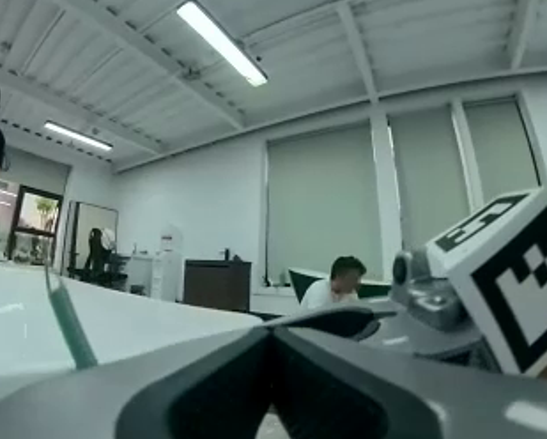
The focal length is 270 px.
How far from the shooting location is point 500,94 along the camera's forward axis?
2.323 metres

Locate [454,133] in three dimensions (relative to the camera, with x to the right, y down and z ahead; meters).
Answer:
(2.056, -0.957, 2.615)

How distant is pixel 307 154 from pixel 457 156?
1.835m

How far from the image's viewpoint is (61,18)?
1.759 meters

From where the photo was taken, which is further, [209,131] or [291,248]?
[209,131]

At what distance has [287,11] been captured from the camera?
1.957m

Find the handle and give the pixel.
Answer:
(71, 326)

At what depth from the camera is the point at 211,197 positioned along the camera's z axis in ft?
12.857

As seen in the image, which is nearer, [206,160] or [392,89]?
[392,89]

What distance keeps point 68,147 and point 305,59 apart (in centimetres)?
463.1

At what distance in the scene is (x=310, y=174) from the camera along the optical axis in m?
3.403

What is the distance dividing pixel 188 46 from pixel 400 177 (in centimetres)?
271.3

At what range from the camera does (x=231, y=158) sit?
3.865 metres

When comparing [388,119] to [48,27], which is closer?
[48,27]

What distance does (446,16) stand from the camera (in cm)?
181.2

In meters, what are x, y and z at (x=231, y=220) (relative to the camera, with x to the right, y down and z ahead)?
(-0.592, 0.015, 3.694)

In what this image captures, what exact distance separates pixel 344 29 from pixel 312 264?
8.515ft

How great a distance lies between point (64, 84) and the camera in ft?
8.836
